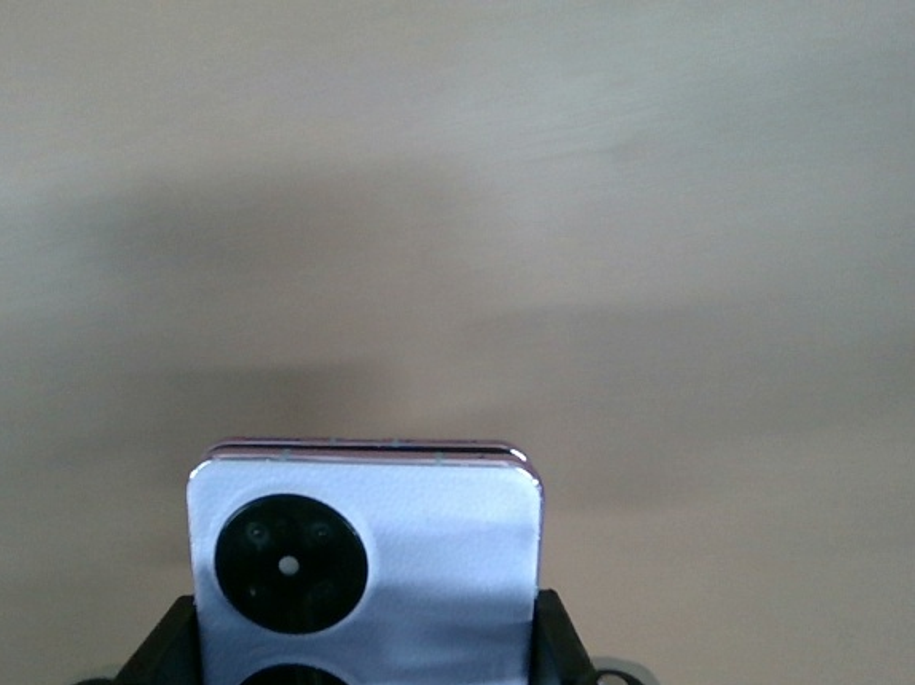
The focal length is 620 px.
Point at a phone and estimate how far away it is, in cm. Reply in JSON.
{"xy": [364, 569], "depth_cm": 12.8}
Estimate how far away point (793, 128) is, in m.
0.218
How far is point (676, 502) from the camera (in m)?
0.267
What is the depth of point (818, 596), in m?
0.283
